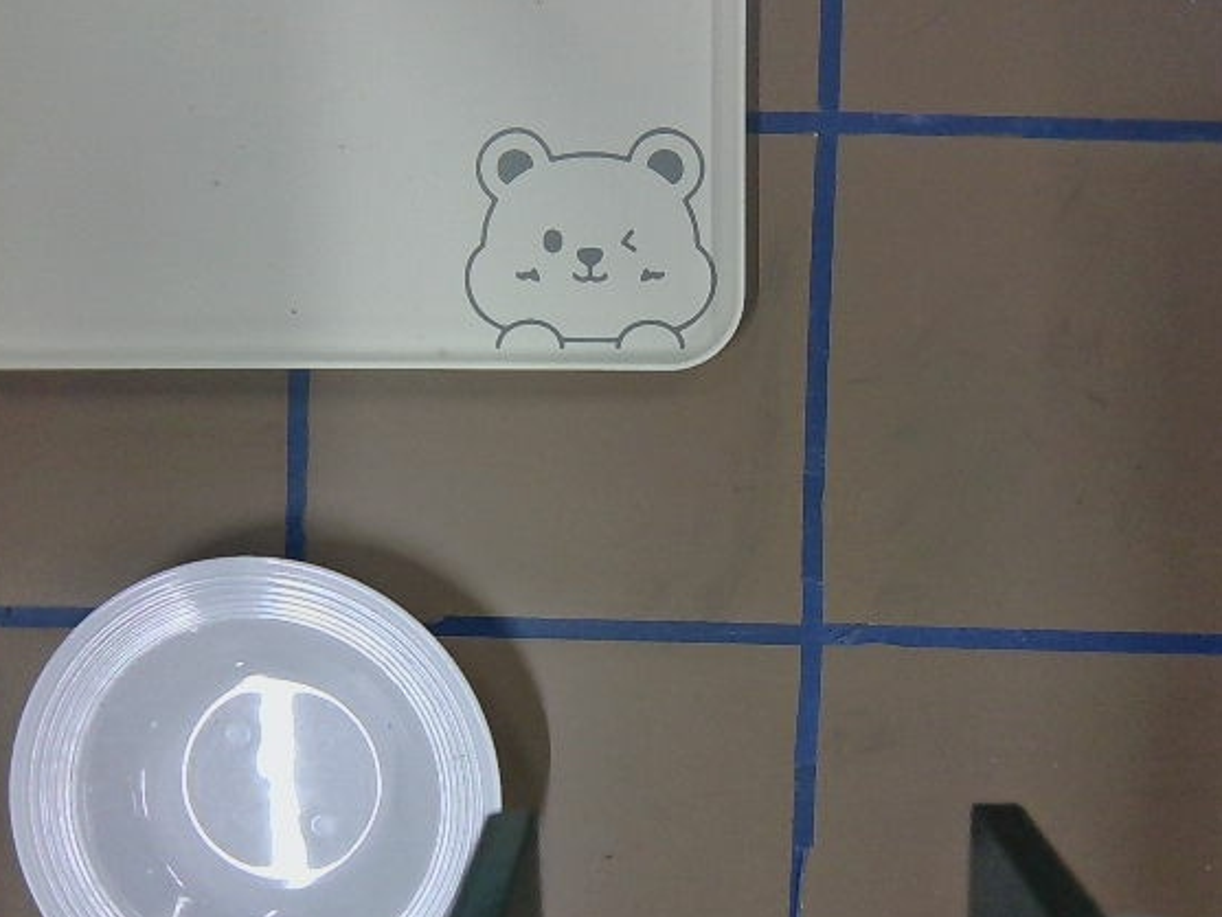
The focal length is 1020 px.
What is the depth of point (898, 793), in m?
0.484
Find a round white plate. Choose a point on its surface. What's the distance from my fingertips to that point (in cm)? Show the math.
Where the fingertips would meet: pixel (750, 854), depth ≈ 16.0 cm
Round white plate: pixel (255, 788), depth ≈ 48.1 cm
Forward = object depth − fingertip depth = 48.1 − 16.0 = 32.1 cm
Right of the fingertips ≈ -21.0 cm
Down from the fingertips ≈ 8.5 cm
Straight-line distance = √(forward² + right² + down²) = √(32.1² + (-21.0)² + 8.5²) = 39.3 cm
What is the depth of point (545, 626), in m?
0.483
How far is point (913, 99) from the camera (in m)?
0.470
